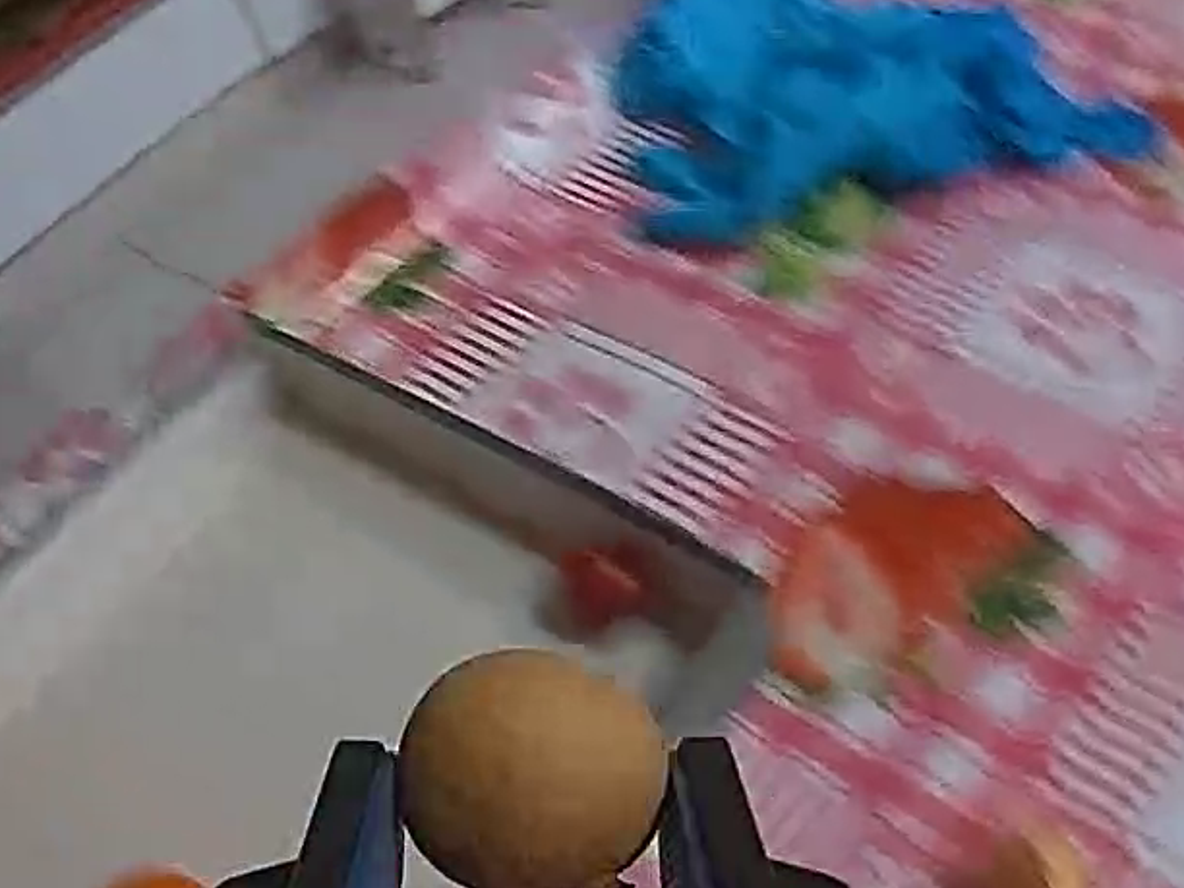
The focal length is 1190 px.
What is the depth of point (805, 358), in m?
0.38
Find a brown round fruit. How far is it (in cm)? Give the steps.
Pixel: (536, 769)
Opposite edges: (405, 735), (655, 818)
Size in the image = sqrt((655 - 405)^2 + (818 - 735)^2) = 263 px
Real size: about 2.6 cm
Depth = focal length * real size / size in the image = 1190 * 2.6 / 263 = 11.8 cm
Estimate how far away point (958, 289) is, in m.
0.38
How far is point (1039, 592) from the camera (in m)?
0.30
